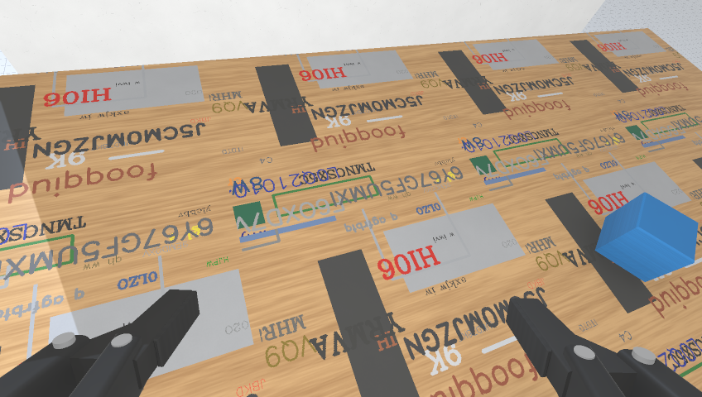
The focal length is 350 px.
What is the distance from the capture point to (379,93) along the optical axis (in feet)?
1.185

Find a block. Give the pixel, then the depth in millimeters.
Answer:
(648, 238), 260 millimeters

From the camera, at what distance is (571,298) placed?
10.54 inches

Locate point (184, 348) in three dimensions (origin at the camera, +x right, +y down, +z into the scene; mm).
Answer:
(-99, 89, 207)

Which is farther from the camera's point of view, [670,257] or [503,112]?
[503,112]

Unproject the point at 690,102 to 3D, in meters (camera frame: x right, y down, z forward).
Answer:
(0.442, -0.124, 0.452)

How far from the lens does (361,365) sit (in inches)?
8.56

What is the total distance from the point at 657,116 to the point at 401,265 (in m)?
0.402

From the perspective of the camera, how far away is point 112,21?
37.9 cm

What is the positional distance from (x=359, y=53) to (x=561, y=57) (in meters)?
0.279

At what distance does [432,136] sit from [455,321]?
175mm

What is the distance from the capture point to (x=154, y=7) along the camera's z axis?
1.252 ft

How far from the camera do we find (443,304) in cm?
24.8

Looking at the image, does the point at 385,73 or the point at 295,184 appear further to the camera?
the point at 385,73

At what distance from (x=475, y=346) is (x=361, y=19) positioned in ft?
1.415

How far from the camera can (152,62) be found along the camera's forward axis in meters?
0.431

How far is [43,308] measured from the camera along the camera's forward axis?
8.11 inches

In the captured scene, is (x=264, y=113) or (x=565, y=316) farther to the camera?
(x=264, y=113)
